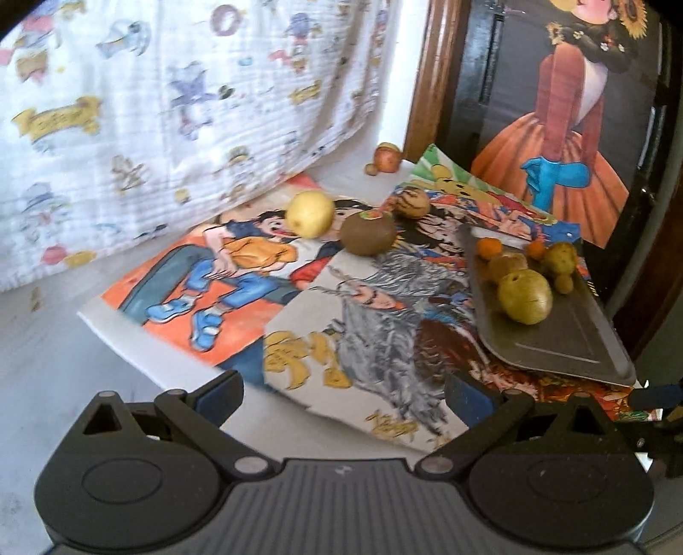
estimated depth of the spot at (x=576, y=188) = 79.5 cm
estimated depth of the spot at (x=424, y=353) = 22.7 cm
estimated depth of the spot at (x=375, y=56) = 48.1 cm
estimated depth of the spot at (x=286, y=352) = 20.8 cm
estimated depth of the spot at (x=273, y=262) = 31.2 cm
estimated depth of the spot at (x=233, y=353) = 20.6 cm
